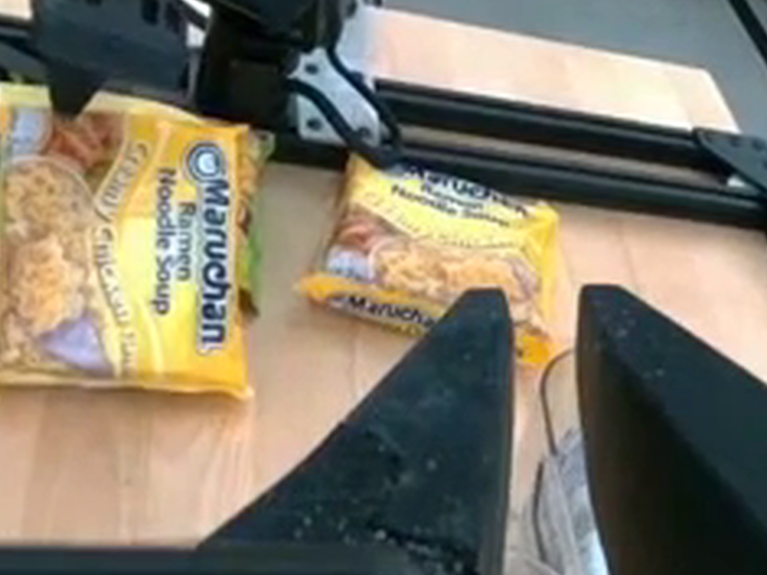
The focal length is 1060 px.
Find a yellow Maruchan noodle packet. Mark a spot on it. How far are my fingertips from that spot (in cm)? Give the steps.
Where the fingertips would meet: at (536, 327), depth ≈ 10.9 cm
Yellow Maruchan noodle packet: at (435, 240), depth ≈ 56.3 cm
Forward = object depth − fingertip depth = 56.3 − 10.9 = 45.4 cm
Right of the fingertips ≈ -1.0 cm
Down from the fingertips ≈ 3.1 cm
Distance = √(forward² + right² + down²) = √(45.4² + (-1.0)² + 3.1²) = 45.5 cm
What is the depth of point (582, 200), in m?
0.68
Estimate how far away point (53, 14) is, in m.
0.36
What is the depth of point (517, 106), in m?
0.71
